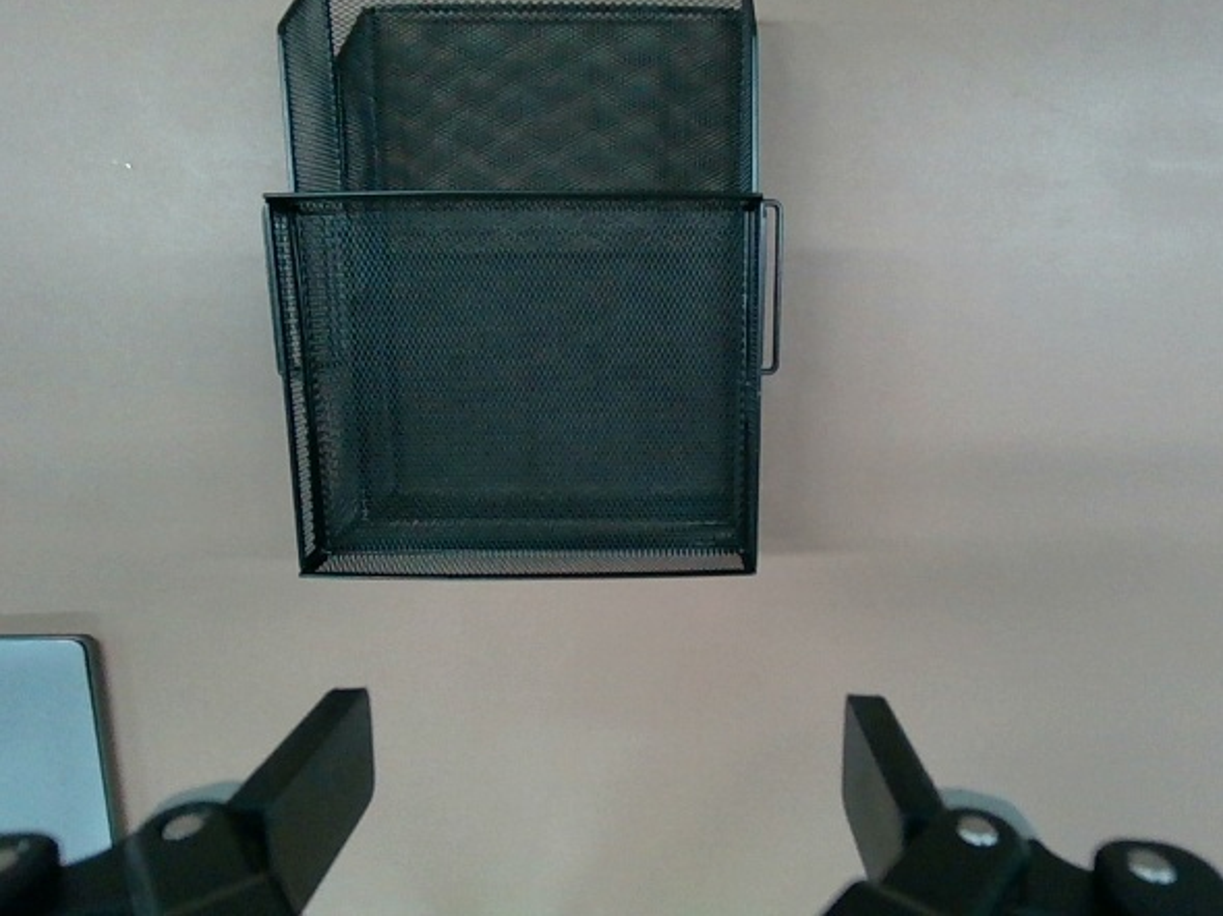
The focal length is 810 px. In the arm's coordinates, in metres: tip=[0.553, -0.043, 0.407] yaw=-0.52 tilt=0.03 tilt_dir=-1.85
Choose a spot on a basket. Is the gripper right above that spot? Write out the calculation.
Basket: pixel (517, 272)
Where the gripper would land: (643, 424)
Offset right in the image ≈ -0.083 m
Offset up in the image ≈ 0.105 m
Image right, in the arm's axes = (cos(yaw), sin(yaw)) = (cos(-0.52), sin(-0.52)) = (0.868, -0.497)
Image up, in the arm's axes = (-sin(yaw), cos(yaw)) = (0.497, 0.868)
Move = offset right × image right + offset up × image up = -0.083 × (0.868, -0.497) + 0.105 × (0.497, 0.868) = (-0.020, 0.132) m
Target = tip + move = (0.553, -0.043) + (-0.020, 0.132) = (0.533, 0.089) m
Distance to move = √((-0.020)² + 0.132²) = 0.134 m
Lined up (within 0.02 m)? 0.134 ≥ 0.02, so no
